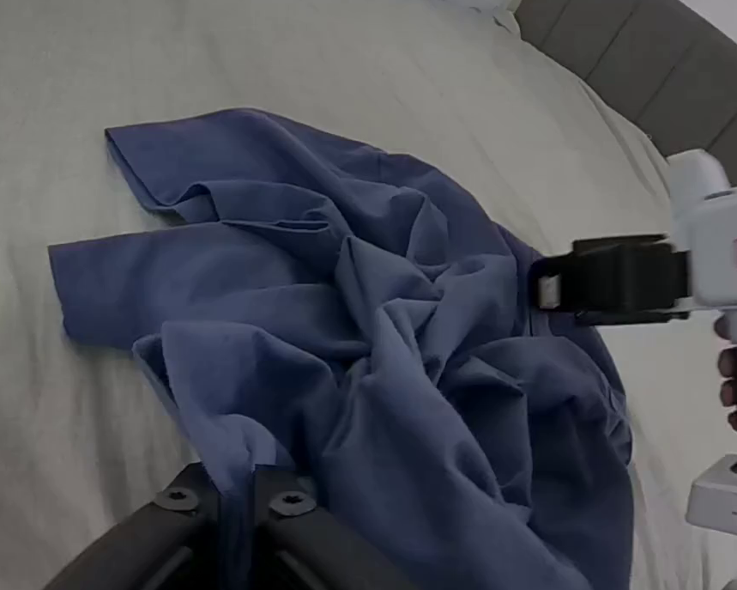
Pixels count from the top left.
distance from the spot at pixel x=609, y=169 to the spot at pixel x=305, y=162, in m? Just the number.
0.532

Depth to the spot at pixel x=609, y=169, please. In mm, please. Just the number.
642

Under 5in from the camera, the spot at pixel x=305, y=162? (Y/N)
N.

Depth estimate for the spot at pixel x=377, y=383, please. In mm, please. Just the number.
150

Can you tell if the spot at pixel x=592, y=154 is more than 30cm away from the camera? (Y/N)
Y.

